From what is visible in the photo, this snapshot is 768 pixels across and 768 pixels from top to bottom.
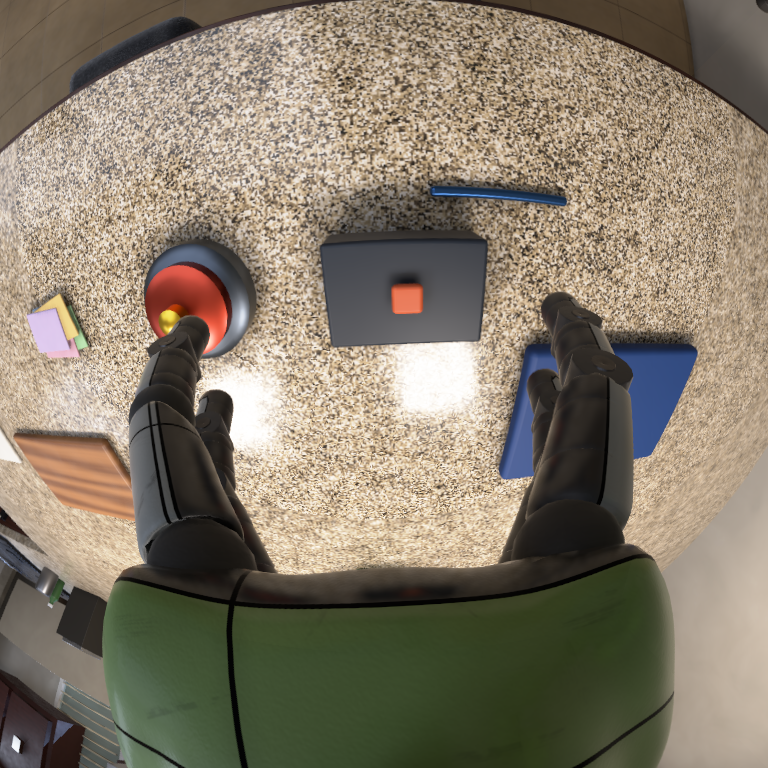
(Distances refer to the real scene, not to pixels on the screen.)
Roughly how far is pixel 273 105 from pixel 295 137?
38 millimetres

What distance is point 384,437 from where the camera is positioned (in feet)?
1.355

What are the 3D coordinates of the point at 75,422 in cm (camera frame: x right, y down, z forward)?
(-50.5, 6.3, 39.7)

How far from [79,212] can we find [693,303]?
74.5cm

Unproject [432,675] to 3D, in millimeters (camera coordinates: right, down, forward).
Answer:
(4, 25, 22)

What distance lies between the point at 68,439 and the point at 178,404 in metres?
0.592

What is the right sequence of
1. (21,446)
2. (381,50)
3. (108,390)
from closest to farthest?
1. (381,50)
2. (108,390)
3. (21,446)

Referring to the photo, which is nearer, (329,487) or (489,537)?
(329,487)

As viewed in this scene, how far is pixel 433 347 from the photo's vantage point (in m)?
0.346

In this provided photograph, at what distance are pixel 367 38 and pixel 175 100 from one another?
0.177m

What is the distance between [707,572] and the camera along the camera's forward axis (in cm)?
90.3

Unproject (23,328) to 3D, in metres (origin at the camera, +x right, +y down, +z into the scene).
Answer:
(-0.533, -0.082, 0.299)

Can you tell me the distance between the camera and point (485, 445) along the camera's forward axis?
42.6 centimetres

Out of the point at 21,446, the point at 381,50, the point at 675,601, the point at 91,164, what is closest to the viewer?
the point at 381,50

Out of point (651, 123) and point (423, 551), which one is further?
point (423, 551)

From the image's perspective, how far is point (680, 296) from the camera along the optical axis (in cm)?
30.6

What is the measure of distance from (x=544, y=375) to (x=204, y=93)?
1.125ft

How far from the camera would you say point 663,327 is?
0.331 metres

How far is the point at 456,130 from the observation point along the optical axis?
22.8 cm

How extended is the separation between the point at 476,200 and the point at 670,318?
300mm

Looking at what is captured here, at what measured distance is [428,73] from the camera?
19.8 cm

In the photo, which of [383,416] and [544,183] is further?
[383,416]

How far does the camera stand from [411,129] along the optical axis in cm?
22.8
